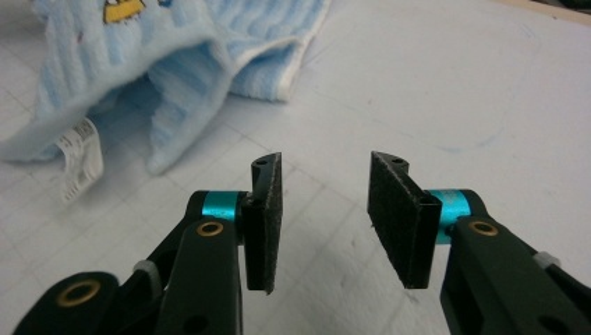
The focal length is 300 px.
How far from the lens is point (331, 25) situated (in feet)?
0.851

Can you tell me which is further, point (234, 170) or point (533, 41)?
point (533, 41)

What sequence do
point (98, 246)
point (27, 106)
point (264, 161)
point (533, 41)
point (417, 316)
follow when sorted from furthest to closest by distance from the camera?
1. point (533, 41)
2. point (27, 106)
3. point (98, 246)
4. point (417, 316)
5. point (264, 161)

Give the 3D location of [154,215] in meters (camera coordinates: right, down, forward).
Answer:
(-0.071, 0.024, 0.152)

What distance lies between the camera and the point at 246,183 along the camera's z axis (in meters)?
0.162

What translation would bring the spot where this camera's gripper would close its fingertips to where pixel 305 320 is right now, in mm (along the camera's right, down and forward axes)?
(-4, 55, 9)

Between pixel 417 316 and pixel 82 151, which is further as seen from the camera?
pixel 82 151

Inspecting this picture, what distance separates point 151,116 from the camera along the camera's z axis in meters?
0.195

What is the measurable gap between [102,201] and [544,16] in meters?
0.366

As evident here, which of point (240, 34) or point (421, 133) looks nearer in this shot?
point (421, 133)

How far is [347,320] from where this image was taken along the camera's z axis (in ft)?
0.396

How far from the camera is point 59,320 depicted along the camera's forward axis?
0.155 ft

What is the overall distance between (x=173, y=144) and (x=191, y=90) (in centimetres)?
3.3

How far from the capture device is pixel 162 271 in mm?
67

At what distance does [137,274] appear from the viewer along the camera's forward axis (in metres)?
0.062

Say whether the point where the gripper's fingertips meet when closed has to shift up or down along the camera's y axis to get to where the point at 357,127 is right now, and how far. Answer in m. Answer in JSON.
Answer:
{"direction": "up", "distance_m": 0.031}

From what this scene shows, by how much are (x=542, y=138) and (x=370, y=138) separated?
0.101 meters

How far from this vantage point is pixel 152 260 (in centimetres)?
6.6

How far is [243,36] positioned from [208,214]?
0.205m

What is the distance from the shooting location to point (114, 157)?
17.5 cm

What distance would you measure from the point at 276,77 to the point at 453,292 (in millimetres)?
167

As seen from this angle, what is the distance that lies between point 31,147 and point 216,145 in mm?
101

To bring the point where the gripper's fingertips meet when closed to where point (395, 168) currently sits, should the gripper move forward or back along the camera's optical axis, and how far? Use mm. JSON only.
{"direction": "back", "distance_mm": 23}

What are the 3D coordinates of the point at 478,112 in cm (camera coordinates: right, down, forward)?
(11.7, -3.5, 19.1)

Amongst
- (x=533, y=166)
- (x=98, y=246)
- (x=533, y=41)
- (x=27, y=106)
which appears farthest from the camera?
(x=533, y=41)

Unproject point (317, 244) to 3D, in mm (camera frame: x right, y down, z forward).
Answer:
(10, 36, 140)

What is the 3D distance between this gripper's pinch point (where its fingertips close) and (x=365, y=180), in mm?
57
